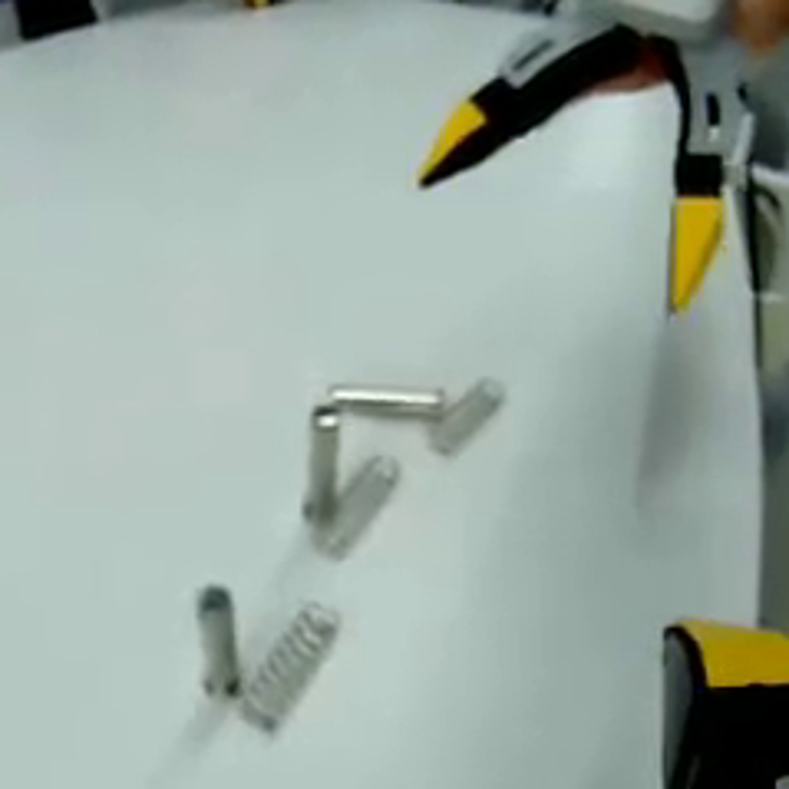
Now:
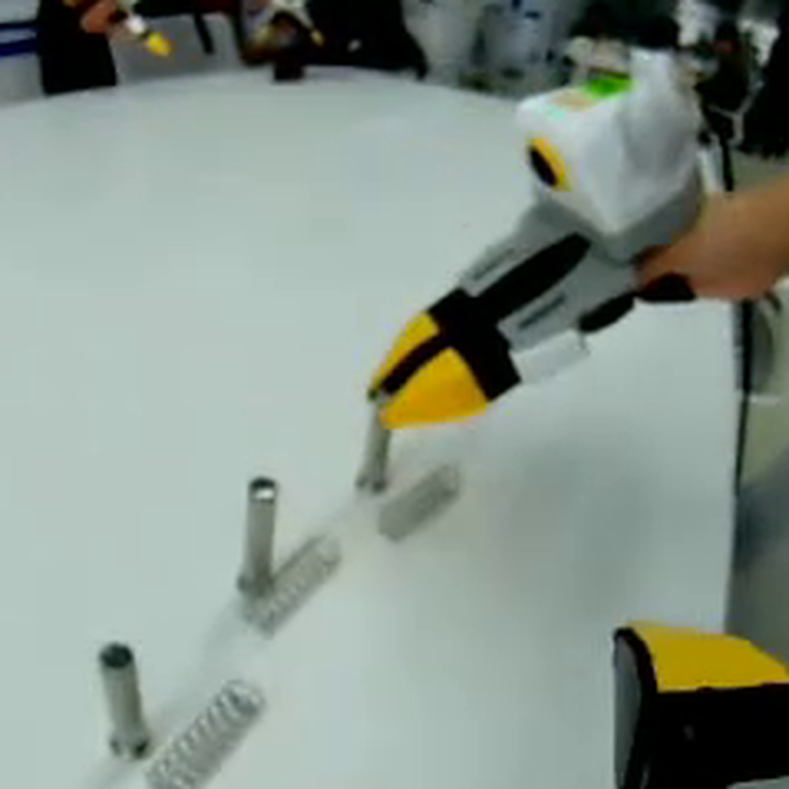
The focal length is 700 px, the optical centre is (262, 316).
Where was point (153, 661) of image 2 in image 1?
[243, 600]
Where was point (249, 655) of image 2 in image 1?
[322, 579]
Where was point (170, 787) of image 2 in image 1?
[261, 717]
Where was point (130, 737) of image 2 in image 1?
[223, 677]
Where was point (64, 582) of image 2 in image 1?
[132, 529]
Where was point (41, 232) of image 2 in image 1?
[48, 179]
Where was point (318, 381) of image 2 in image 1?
[349, 304]
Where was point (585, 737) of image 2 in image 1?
[646, 633]
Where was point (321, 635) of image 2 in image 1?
[389, 554]
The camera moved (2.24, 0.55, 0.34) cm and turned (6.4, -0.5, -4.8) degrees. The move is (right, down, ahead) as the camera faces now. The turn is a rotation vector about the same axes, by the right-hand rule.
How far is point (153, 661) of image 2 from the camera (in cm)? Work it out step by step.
In image 1: (243, 600)
Lens distortion: too large to triangulate
Depth ≈ 24.9 cm
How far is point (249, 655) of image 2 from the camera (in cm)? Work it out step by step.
In image 1: (322, 579)
Lens distortion: too large to triangulate
Depth ≈ 25.6 cm
